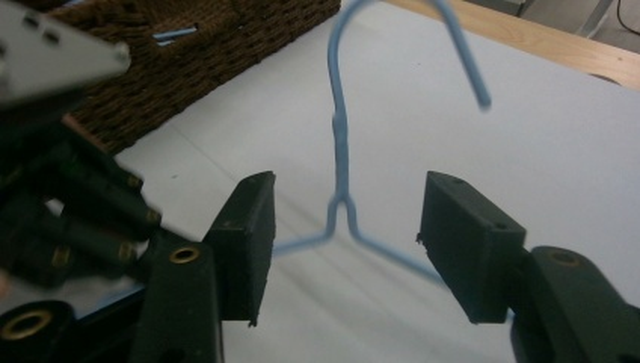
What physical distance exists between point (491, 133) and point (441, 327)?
16.7cm

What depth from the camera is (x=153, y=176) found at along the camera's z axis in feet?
0.888

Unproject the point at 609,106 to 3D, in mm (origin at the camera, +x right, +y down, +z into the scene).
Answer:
(252, -64, 283)

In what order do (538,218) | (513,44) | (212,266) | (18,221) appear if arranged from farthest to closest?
(513,44)
(538,218)
(18,221)
(212,266)

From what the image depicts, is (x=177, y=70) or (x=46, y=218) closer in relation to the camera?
(x=46, y=218)

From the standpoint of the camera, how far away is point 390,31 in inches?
14.54

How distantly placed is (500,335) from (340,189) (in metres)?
0.136

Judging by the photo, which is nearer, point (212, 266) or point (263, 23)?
point (212, 266)

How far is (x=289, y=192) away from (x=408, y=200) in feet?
0.294

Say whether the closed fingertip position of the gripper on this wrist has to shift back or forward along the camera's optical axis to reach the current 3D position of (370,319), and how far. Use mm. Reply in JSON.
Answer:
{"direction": "forward", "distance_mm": 84}

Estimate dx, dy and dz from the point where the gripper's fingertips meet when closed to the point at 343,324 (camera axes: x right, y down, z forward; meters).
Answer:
(0.006, 0.079, 0.084)

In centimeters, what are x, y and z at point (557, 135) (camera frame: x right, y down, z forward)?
(19.6, -3.7, 26.8)

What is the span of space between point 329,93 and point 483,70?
0.504ft

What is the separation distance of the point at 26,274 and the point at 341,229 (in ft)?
0.550

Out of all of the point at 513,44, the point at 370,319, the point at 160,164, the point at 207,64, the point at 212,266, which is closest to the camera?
the point at 212,266

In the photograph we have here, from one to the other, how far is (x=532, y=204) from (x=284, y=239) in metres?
0.178

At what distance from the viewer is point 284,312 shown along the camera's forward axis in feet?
0.664

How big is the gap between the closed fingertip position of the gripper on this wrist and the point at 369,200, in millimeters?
136

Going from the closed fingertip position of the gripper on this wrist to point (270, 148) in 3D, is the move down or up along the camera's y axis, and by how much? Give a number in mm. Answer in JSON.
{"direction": "up", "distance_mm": 34}

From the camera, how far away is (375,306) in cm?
20.1

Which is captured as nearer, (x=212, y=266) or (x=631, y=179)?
(x=212, y=266)

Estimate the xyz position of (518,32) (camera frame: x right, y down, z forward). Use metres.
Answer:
(0.238, -0.177, 0.389)

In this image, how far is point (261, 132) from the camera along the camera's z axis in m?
0.292

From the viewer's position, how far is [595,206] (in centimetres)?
23.0

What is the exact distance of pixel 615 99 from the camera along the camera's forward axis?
11.31 inches

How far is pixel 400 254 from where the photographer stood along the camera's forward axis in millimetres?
219

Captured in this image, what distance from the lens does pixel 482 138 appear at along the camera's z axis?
10.71 inches
